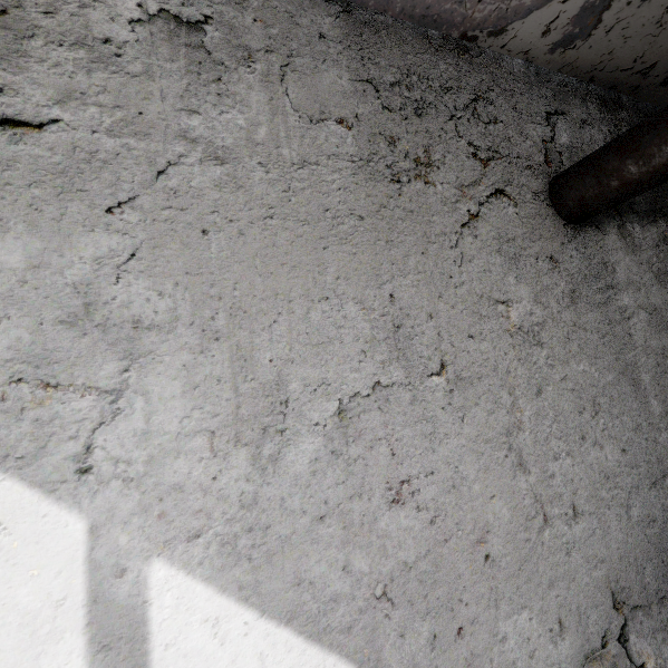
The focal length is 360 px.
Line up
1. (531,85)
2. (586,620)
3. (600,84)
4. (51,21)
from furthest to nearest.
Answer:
1. (600,84)
2. (531,85)
3. (586,620)
4. (51,21)

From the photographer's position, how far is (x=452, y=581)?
2.52m

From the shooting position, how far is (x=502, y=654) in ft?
8.40

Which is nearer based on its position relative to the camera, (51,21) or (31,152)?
(31,152)

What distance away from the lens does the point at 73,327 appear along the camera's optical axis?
1.96m

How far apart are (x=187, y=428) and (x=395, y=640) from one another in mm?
1882

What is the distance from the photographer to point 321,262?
262 cm

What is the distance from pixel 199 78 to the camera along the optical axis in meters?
2.53

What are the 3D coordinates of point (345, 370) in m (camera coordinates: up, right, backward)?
(-0.26, 0.08, -2.52)

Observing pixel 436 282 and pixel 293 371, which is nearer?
pixel 293 371

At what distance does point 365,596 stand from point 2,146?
3.43 meters

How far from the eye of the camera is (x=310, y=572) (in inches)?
85.9

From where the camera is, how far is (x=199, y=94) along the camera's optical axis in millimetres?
2507

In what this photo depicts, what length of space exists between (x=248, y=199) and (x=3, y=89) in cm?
147

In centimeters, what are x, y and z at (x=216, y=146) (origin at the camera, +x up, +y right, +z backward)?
(132, -82, -248)

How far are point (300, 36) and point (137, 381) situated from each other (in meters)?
3.03

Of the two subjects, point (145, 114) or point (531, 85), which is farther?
point (531, 85)

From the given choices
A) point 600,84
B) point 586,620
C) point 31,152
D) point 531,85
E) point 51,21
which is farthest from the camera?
point 600,84

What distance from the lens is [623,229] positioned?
4.21m

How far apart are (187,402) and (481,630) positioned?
8.41ft

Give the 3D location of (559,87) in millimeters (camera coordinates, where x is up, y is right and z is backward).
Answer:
(2971, 2711, -4284)

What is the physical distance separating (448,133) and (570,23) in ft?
6.43

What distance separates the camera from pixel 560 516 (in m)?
3.00
